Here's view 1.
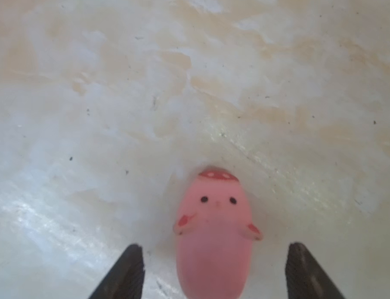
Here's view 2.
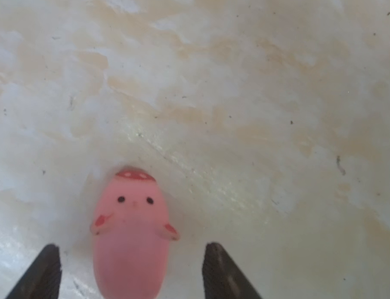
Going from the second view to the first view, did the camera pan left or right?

left

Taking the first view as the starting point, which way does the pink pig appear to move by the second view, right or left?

left

